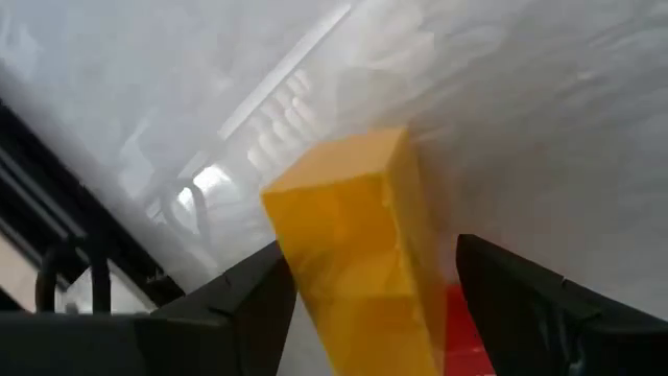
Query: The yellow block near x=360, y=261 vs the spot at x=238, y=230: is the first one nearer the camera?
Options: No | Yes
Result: Yes
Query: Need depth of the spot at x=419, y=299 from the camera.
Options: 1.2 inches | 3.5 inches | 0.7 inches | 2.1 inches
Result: 3.5 inches
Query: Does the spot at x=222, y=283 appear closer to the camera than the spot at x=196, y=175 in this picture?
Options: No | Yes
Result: Yes
